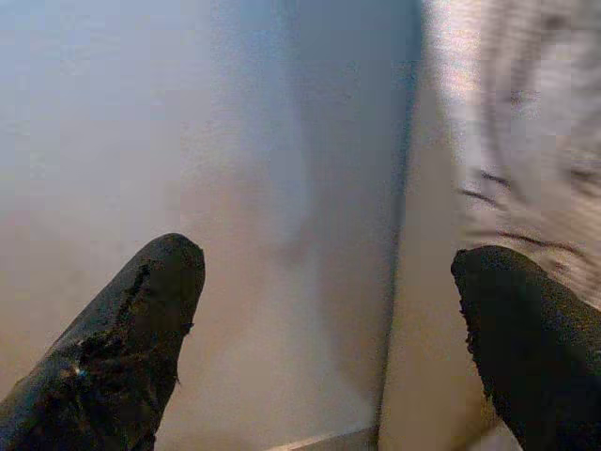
- What depth would a depth sensor at the camera report for point (483, 294)?
A. 1.9 cm
B. 4.1 cm
C. 8.9 cm
- C
- What depth would a depth sensor at the camera report for point (101, 305)?
A. 7.0 cm
B. 4.0 cm
- A
- What depth would a depth sensor at the camera report for point (285, 30)?
A. 21.2 cm
B. 41.4 cm
- A
- What depth would a depth sensor at the camera report for point (72, 336)?
A. 3.1 cm
B. 6.4 cm
C. 4.4 cm
D. 9.3 cm
- B
- What depth would a depth sensor at the camera report for point (531, 321)?
A. 4.1 cm
B. 2.3 cm
C. 7.2 cm
D. 12.6 cm
- C
- What depth would a depth sensor at the camera report for point (64, 339)?
A. 11.1 cm
B. 6.4 cm
C. 3.7 cm
- B
